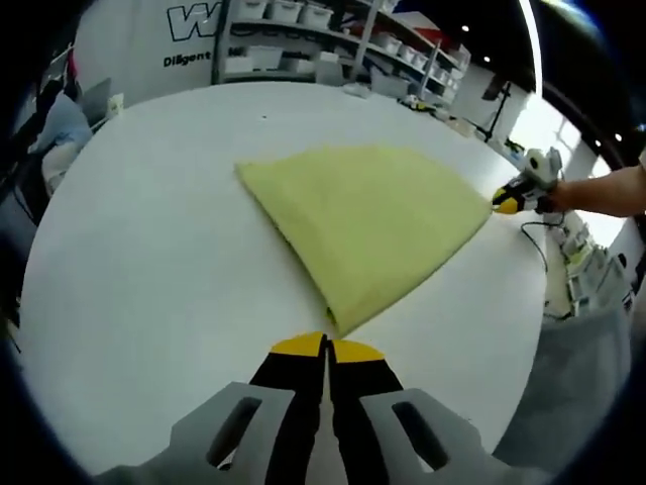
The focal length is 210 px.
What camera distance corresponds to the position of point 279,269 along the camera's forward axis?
0.16 m

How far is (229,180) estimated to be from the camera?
0.712ft

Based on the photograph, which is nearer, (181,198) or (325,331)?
(325,331)

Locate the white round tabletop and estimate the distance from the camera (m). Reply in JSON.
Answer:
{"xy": [150, 284], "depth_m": 0.121}

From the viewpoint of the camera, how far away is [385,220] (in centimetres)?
22.4

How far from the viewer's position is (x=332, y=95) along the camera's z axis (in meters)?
0.70

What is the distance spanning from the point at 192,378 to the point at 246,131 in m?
0.35

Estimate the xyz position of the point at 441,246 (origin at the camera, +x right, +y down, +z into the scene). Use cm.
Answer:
(13.0, 0.4, 22.0)

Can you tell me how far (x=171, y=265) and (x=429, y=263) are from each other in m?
0.23

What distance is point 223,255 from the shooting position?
15.6cm

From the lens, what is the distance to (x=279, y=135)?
1.048 feet

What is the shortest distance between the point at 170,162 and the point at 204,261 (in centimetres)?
18.9

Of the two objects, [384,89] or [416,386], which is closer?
[416,386]

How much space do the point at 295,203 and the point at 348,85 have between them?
98.8 cm

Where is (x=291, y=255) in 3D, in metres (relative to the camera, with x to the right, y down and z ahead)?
(-0.029, 0.010, 0.171)

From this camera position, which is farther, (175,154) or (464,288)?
(175,154)

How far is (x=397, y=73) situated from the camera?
2.81 meters

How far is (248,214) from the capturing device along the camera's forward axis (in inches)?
7.46
